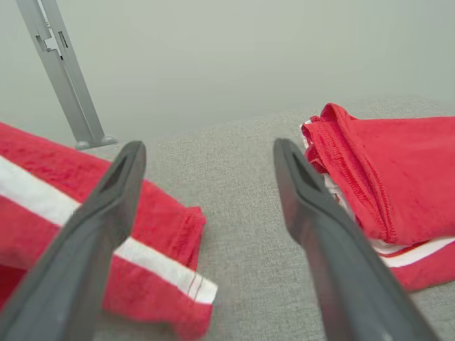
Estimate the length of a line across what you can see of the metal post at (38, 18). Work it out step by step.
Actual span: about 8.0 cm
Endpoints: (25, 24), (59, 11)
Apparent span = sqrt((59 - 25)^2 + (24 - 11)^2) = 36 px
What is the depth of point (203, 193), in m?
0.325
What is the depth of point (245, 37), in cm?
69.8
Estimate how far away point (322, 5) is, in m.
0.673
